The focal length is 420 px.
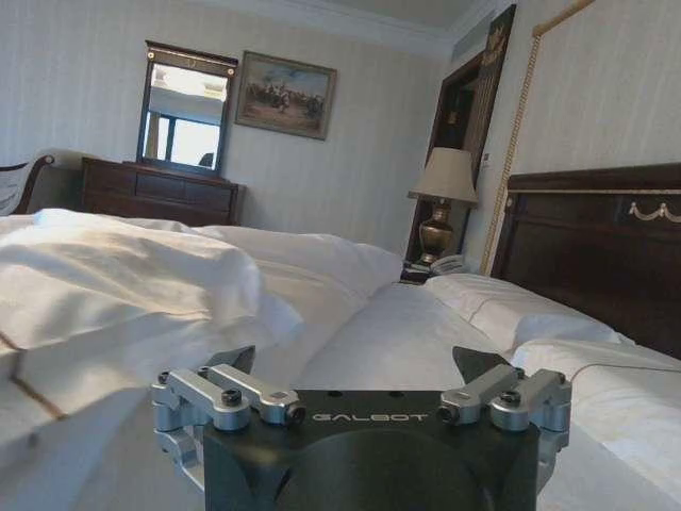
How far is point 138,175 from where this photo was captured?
316.4 cm

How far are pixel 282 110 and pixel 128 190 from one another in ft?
4.727

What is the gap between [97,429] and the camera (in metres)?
0.280

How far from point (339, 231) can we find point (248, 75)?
1.573m

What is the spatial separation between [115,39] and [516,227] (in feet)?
11.328

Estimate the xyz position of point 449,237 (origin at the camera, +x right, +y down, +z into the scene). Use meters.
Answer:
(0.693, -0.121, 2.548)

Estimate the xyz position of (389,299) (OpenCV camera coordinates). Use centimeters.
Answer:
(20.8, 16.2, 161.5)

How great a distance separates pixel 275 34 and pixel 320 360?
11.214 feet

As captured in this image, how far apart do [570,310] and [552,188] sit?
1.921 feet

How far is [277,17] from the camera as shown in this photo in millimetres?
3516

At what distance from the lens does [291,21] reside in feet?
11.587

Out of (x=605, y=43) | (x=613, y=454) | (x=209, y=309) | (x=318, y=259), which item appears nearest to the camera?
(x=209, y=309)

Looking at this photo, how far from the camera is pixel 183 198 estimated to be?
10.559 ft

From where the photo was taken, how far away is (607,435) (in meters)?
0.742

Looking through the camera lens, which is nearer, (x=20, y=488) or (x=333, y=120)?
(x=20, y=488)

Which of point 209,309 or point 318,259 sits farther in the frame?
point 318,259

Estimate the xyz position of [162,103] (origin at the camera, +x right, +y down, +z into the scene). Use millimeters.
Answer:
(-1469, -1304, 3511)

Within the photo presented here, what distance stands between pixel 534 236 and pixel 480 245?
591 millimetres

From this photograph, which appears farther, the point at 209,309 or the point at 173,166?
the point at 173,166

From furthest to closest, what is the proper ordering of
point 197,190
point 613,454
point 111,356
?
point 197,190, point 613,454, point 111,356

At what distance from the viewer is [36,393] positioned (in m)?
0.260

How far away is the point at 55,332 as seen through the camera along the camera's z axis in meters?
0.293

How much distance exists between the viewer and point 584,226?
156.7 centimetres
